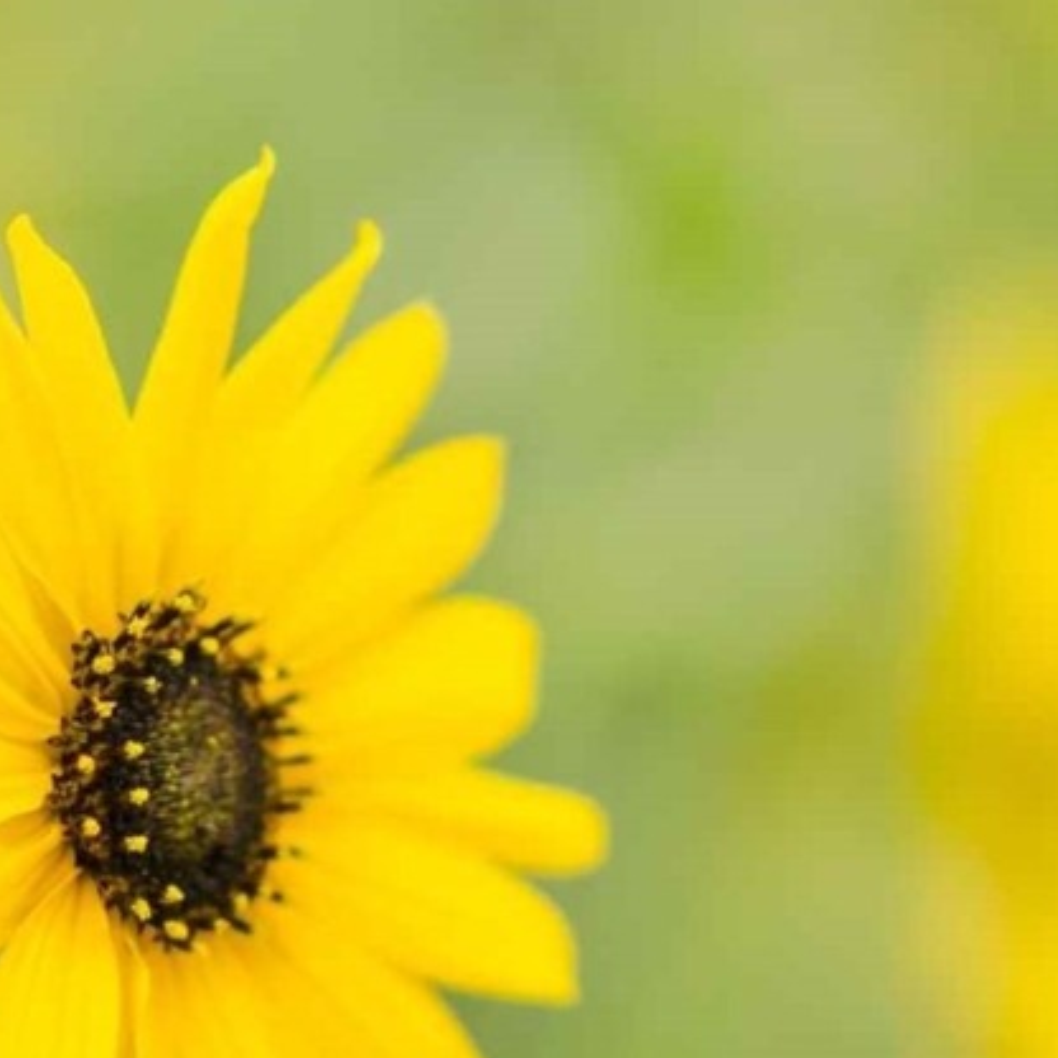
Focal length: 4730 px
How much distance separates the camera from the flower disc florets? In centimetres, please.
about 29.2 centimeters
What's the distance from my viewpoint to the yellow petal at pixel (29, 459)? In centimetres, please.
about 26.0 centimeters
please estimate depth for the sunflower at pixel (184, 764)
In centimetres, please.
about 29.3 centimeters
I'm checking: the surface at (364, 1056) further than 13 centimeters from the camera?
yes
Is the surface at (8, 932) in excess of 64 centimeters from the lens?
no
